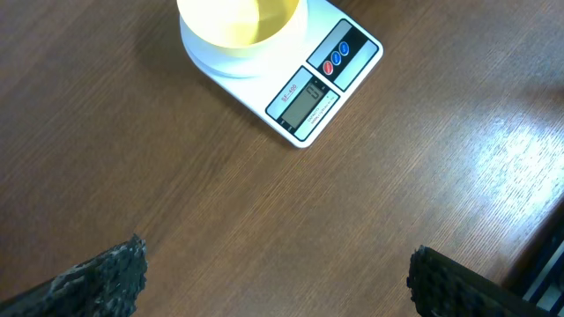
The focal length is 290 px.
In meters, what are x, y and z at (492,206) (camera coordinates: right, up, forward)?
(0.230, -0.052, 0.311)

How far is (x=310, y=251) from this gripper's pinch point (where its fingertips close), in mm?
231

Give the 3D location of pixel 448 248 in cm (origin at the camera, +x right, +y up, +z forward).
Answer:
(18.0, -9.7, 30.7)

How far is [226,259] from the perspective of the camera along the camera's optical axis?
31.6cm

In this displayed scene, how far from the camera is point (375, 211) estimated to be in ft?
1.04

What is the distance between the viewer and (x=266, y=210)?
0.32 m

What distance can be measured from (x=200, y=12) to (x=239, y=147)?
148 mm

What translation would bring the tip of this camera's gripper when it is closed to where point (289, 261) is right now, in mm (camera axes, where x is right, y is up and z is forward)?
(9, -78, 218)

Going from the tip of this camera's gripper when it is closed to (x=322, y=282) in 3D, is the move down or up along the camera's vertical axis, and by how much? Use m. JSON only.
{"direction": "down", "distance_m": 0.099}

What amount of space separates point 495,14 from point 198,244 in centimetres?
44.1

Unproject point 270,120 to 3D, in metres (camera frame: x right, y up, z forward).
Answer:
(-0.013, 0.043, 0.314)

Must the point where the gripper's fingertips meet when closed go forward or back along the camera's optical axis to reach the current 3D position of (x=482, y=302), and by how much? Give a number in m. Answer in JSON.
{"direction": "back", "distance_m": 0.029}

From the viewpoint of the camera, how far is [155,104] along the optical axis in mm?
345

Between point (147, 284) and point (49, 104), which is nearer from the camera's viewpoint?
point (147, 284)

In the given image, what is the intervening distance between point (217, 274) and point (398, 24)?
1.184 ft

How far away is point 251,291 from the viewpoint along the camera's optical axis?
0.31 metres

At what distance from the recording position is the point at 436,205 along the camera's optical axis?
0.31 meters

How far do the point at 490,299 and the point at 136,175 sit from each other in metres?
0.35

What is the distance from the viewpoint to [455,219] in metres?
0.31

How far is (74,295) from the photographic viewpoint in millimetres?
64

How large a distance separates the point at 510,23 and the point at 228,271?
0.44m

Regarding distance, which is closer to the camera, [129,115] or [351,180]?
[351,180]

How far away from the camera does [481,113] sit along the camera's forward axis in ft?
1.06

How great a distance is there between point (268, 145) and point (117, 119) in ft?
0.61

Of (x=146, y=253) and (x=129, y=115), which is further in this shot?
(x=129, y=115)
